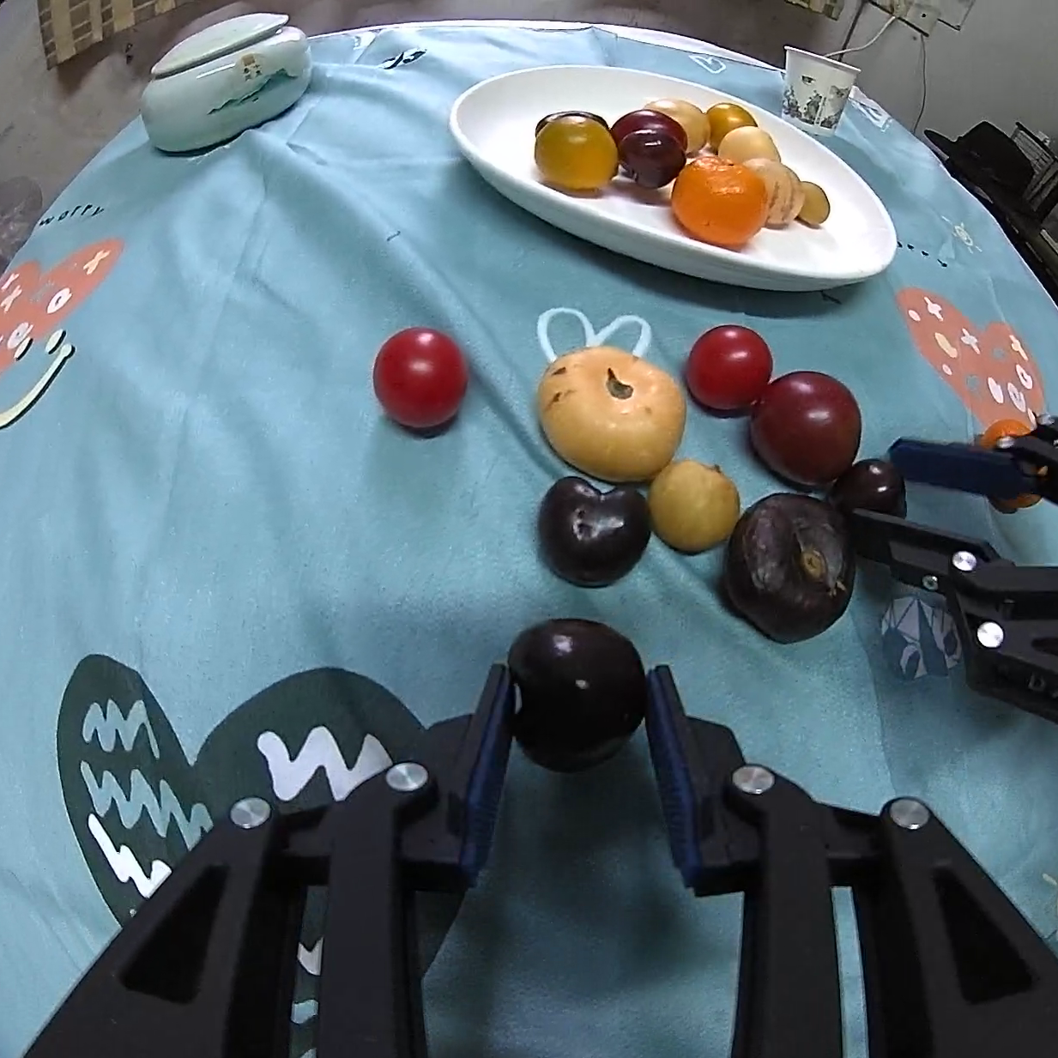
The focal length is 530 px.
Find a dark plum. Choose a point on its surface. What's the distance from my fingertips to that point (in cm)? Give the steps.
Where the fingertips would meet: at (576, 681), depth: about 13.1 cm
Dark plum: at (577, 692), depth: about 10.9 cm
Forward = object depth - fingertip depth = 10.9 - 13.1 = -2.2 cm
Right of the fingertips: about 0.0 cm
Down from the fingertips: about -0.3 cm
Distance = sqrt(forward^2 + right^2 + down^2) = sqrt((-2.2)^2 + 0.0^2 + (-0.3)^2) = 2.2 cm
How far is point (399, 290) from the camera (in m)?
0.178
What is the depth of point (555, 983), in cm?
10.4
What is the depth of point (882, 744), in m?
0.147
